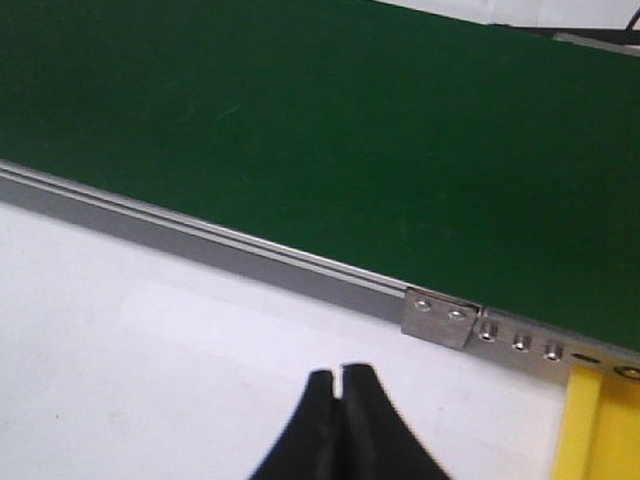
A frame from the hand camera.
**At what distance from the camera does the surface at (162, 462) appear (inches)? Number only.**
12.7

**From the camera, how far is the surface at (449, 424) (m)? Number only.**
0.320

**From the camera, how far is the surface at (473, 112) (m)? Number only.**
0.308

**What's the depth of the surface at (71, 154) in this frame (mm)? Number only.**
317

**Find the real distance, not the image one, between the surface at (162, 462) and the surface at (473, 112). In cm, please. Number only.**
23.6

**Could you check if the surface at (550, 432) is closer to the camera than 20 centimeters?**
Nope

